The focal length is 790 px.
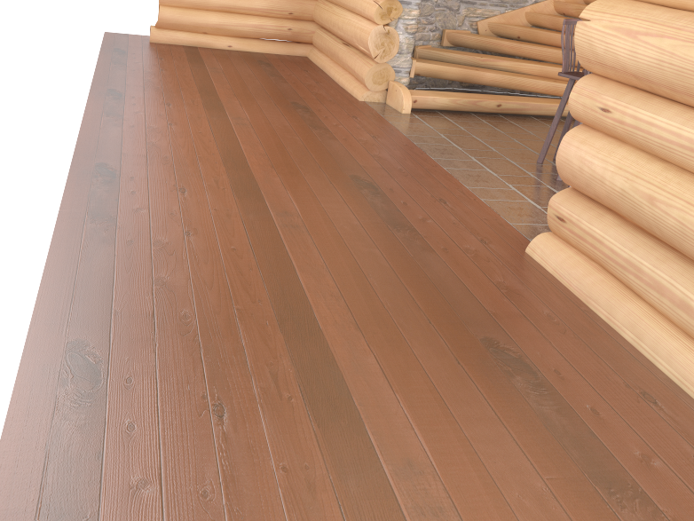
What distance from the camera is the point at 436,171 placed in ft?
22.0

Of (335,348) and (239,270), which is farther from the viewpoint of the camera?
(239,270)

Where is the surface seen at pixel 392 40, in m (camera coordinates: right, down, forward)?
(0.52, -2.50, 8.88)

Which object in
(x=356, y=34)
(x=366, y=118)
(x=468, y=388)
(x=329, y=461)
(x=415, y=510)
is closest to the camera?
(x=415, y=510)

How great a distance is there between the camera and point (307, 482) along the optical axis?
275cm

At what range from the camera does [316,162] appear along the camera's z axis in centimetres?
648

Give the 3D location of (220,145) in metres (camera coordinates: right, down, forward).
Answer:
(-1.07, -0.98, 6.62)

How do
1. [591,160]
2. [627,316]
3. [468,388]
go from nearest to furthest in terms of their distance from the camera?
1. [468,388]
2. [627,316]
3. [591,160]

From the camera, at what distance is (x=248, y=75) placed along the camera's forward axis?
32.0 feet

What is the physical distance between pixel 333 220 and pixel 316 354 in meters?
1.81

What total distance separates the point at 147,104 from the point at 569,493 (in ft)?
19.7

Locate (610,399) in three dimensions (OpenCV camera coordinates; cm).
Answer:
(117, 62, 354)

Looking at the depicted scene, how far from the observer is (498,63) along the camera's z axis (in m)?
9.82

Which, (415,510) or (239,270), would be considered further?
(239,270)

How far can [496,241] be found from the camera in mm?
5257

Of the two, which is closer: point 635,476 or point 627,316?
point 635,476

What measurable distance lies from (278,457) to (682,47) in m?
2.74

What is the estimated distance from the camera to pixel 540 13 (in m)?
10.5

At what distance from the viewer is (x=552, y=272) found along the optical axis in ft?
15.9

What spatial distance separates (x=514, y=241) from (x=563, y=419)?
2.13 metres

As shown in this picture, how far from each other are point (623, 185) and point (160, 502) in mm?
2934

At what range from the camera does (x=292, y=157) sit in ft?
21.5

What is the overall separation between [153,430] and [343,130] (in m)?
5.15
